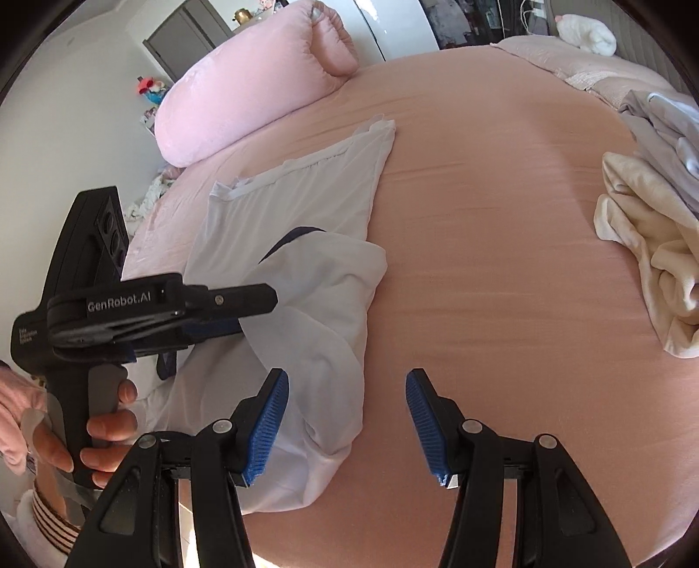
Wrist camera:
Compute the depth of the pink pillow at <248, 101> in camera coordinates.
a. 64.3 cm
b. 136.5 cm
a.
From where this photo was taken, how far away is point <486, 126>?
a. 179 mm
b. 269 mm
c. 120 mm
b.
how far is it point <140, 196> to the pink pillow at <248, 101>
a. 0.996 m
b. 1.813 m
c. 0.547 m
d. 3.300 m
b.
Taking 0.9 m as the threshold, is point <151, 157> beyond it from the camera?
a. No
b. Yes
b.
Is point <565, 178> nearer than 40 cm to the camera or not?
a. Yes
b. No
a.
